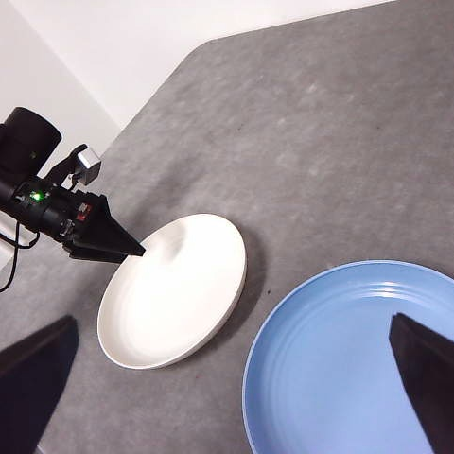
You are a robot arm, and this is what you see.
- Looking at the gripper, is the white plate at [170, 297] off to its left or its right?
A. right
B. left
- B. left
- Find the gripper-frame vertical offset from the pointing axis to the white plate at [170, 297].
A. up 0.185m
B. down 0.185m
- B. down 0.185m
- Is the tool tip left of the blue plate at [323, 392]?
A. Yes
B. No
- A. Yes
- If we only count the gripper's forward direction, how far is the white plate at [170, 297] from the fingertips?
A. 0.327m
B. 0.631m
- A. 0.327m
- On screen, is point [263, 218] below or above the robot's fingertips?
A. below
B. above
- B. above
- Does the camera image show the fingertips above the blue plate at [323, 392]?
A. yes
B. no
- A. yes
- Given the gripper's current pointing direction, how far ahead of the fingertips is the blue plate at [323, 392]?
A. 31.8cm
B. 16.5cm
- B. 16.5cm
